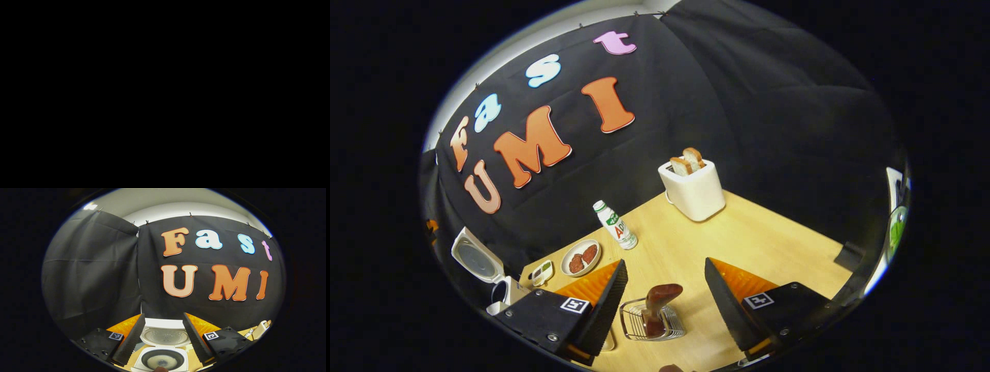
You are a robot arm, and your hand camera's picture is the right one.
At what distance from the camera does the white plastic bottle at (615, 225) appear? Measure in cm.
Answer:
about 45.7 centimetres
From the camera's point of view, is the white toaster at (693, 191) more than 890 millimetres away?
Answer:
no
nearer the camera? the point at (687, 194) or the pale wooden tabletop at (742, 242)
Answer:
the pale wooden tabletop at (742, 242)
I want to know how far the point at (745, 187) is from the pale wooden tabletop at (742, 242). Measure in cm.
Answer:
about 68.1 centimetres
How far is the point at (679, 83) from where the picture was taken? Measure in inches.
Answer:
about 25.8 inches
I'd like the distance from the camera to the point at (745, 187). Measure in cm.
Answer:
about 91.9 centimetres
